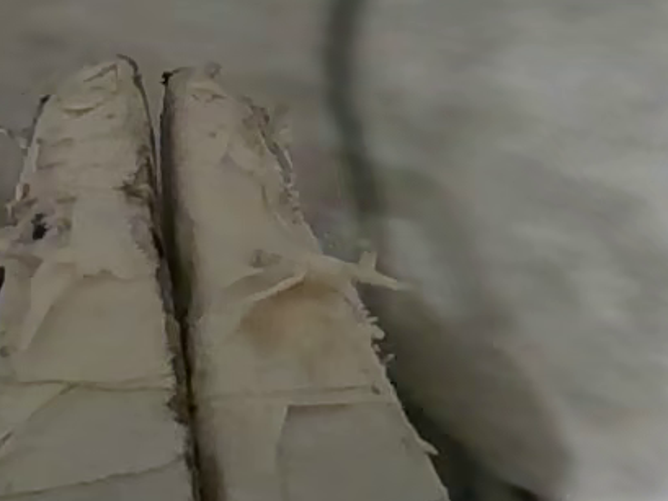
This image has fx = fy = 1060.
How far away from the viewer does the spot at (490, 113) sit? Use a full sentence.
The range from the camera to the spot at (490, 113) is 380 mm.
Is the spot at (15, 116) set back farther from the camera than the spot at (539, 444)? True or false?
False
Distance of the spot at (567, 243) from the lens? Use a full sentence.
The range from the camera to the spot at (567, 243) is 455 mm.
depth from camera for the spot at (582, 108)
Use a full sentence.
Looking through the camera, the spot at (582, 108) is about 377 mm away.
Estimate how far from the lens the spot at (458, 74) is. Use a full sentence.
The picture puts the spot at (458, 74) at a depth of 361 mm.
